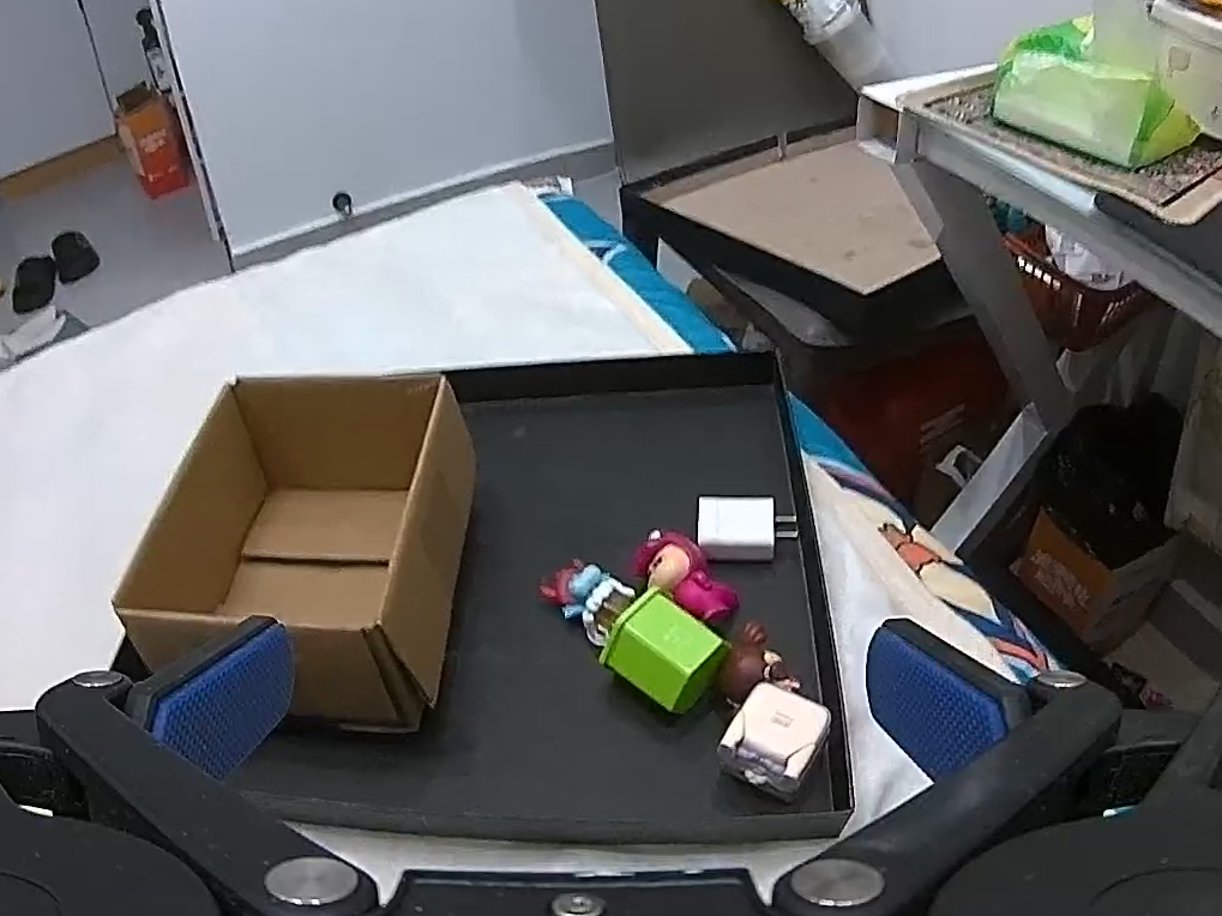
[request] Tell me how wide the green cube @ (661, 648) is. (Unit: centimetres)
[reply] 6.0 centimetres
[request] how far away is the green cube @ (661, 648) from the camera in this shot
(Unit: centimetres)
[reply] 44.9 centimetres
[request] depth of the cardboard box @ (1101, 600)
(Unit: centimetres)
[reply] 80.8 centimetres
